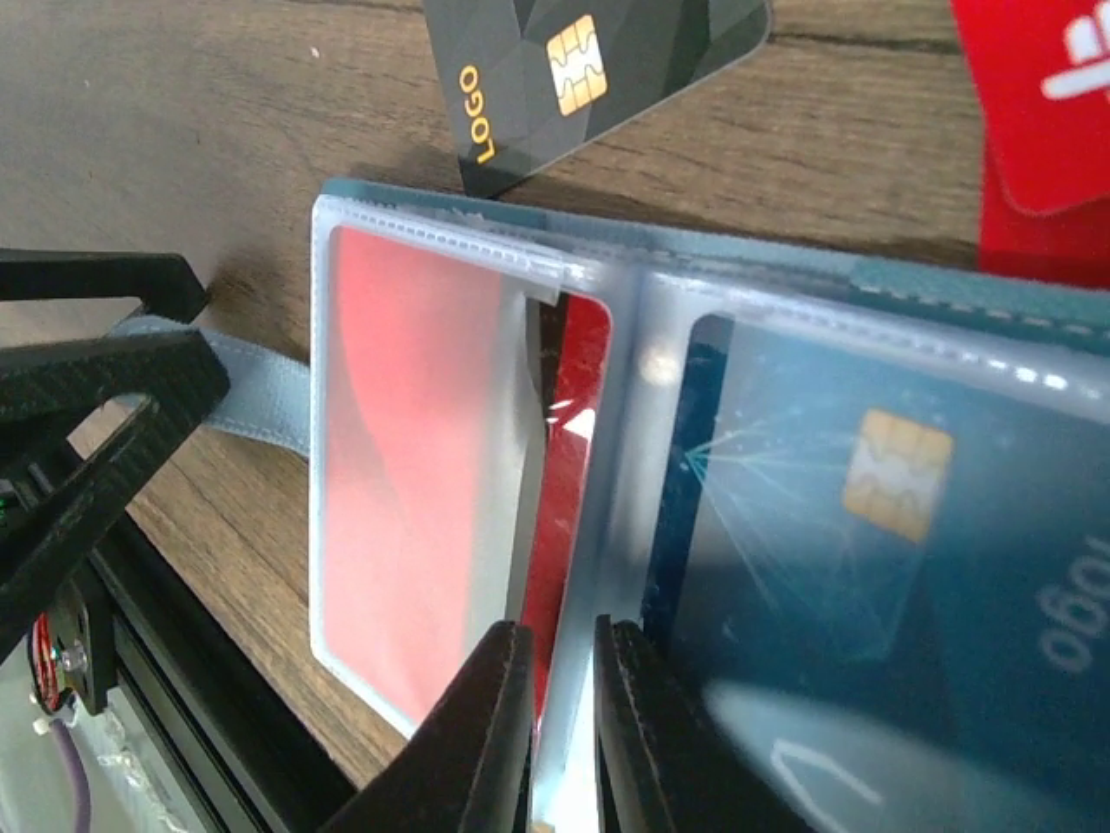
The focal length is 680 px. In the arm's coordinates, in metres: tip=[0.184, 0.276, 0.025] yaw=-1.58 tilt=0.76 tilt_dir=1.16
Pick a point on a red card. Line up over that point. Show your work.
Red card: at (410, 469)
Going straight down, the gripper lands at: (562, 660)
Gap right in the image ≈ -0.027 m
Gap up in the image ≈ 0.025 m
Image right, in the arm's axes = (cos(yaw), sin(yaw)) = (cos(-1.58), sin(-1.58)) = (-0.009, -1.000)
Image up, in the arm's axes = (-sin(yaw), cos(yaw)) = (1.000, -0.009)
Move = gap right × image right + gap up × image up = -0.027 × (-0.009, -1.000) + 0.025 × (1.000, -0.009) = (0.025, 0.027) m
Goal = tip + move = (0.184, 0.276) + (0.025, 0.027) = (0.209, 0.303) m
Length of the move = √(0.025² + 0.027²) = 0.037 m
Lined up before the move (within 0.02 m)? 0.037 ≥ 0.02, so no
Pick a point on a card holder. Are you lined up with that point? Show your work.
Card holder: at (833, 295)
Going straight down, the gripper lands at: (562, 660)
Gap right in the image ≈ 0.033 m
Gap up in the image ≈ 0.050 m
Image right, in the arm's axes = (cos(yaw), sin(yaw)) = (cos(-1.58), sin(-1.58)) = (-0.009, -1.000)
Image up, in the arm's axes = (-sin(yaw), cos(yaw)) = (1.000, -0.009)
Move = gap right × image right + gap up × image up = 0.033 × (-0.009, -1.000) + 0.050 × (1.000, -0.009) = (0.050, -0.033) m
Goal = tip + move = (0.184, 0.276) + (0.050, -0.033) = (0.234, 0.243) m
Length of the move = √(0.050² + (-0.033)²) = 0.060 m
Lined up (within 0.02 m)? 0.060 ≥ 0.02, so no
